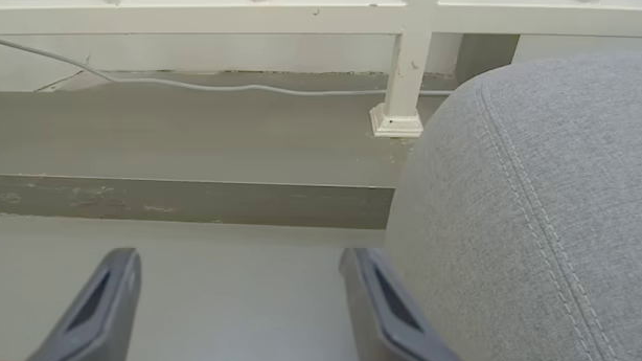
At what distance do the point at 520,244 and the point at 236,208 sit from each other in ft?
1.543

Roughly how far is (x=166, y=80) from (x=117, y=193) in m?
0.292

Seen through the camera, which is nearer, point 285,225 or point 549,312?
point 549,312

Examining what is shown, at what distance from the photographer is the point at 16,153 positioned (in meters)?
0.699

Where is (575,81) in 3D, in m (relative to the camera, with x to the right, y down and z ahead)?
(0.159, -0.062, 0.364)

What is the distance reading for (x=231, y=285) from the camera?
0.626 meters

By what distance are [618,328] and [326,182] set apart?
18.92 inches

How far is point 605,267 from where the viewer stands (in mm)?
245

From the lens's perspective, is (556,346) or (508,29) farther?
(508,29)

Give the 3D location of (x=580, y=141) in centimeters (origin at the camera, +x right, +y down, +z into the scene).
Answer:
(14.0, -2.0, 31.1)

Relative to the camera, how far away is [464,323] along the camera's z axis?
28.6 centimetres

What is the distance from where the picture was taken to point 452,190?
13.71 inches

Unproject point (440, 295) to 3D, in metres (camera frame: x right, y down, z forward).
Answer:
(0.071, 0.069, 0.321)

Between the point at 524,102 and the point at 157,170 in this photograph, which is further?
the point at 157,170

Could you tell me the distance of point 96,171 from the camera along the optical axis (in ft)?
2.208

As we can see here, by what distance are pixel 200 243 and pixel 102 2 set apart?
353 millimetres

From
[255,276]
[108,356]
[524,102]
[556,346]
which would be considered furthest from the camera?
[255,276]

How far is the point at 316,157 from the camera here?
733 mm

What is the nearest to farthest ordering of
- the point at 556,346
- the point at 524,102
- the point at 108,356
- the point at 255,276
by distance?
the point at 108,356 → the point at 556,346 → the point at 524,102 → the point at 255,276

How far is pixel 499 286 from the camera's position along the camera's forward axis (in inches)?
10.81

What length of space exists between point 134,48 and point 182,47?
0.287ft

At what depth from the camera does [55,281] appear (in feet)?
1.977

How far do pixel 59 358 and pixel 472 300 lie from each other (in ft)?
0.825
